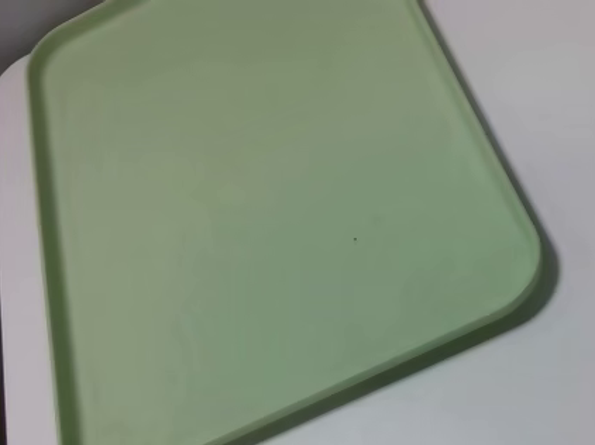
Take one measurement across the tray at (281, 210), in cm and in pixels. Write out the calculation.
Physical span ≈ 26.6 cm
Edge pixels: (46, 283), (460, 84)
Apparent span = √((460 - 46)² + (283 - 84)²) = 459 px
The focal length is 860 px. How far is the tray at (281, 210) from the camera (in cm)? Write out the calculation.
Distance = focal length × physical span / apparent span = 860 × 26.6 / 459 = 49.8 cm
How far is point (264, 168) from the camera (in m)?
0.502
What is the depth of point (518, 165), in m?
0.451
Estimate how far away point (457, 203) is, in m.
0.446
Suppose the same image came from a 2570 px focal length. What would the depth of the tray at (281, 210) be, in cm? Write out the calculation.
Distance = focal length × physical span / apparent span = 2570 × 26.6 / 459 = 148.9 cm
